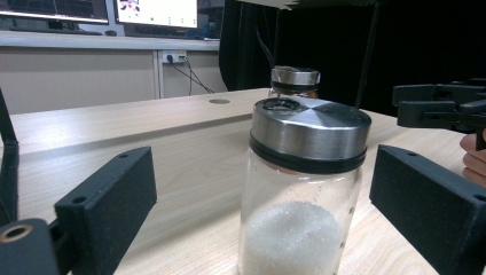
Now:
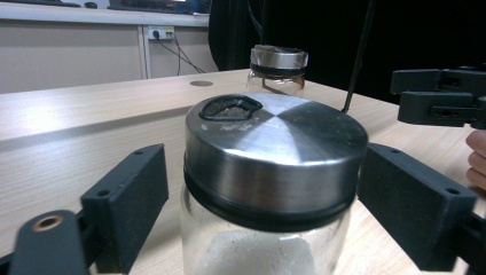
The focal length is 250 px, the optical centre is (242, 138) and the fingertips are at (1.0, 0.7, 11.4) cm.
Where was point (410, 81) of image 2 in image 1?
[409, 95]
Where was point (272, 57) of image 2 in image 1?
[290, 75]
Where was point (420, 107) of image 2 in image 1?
[414, 113]
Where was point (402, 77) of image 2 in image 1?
[402, 91]
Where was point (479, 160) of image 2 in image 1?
[471, 160]
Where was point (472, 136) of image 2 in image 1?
[464, 140]
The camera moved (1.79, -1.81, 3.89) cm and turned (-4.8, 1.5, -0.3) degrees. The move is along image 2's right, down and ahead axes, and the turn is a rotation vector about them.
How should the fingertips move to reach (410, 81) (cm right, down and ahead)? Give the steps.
In image 1: (409, 95)
Lens distortion: small
Without the rotation = (409, 95) rotated by (4.8, -1.5, 0.3) degrees = (403, 75)
Disparity in x = 403 - 410 = -7 px, too small to triangulate
Depth: about 27.1 cm
Right of the camera: about 18.5 cm
Down from the camera: about -6.2 cm
From the fingertips = (right, down, depth) - fingertips = (18.5, -6.2, 27.1) - (1.0, 0.7, 11.4) = (17.5, -6.9, 15.7) cm
Is that point where the fingertips would close? no
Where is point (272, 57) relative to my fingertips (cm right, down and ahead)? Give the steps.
In image 1: (290, 75)
Lens distortion: small
Without the rotation = (290, 75) rotated by (4.8, -1.5, 0.3) degrees = (285, 53)
Disparity in x = 285 - 272 = 13 px
Pixels from centre = 285 - 242 = 43 px
Depth = (focal length * move right - pixels from centre * move ahead) / disparity = (250 * 1.79 - 43 * 3.89) / 13 = (447.5 - 167.27) / 13 = 280.23 / 13 = 21.6 cm
Right of the camera = (x - centre x) * depth / focal length = (272 - 242) * 21.6 / 250 = 2.6 cm
Down from the camera = (y - centre y) * depth / focal length = (57 - 138) * 21.6 / 250 = -7.0 cm
From the fingertips = (right, down, depth) - fingertips = (2.6, -7.0, 21.6) - (1.0, 0.7, 11.4) = (1.6, -7.7, 10.2) cm
Is that point where the fingertips would close? no
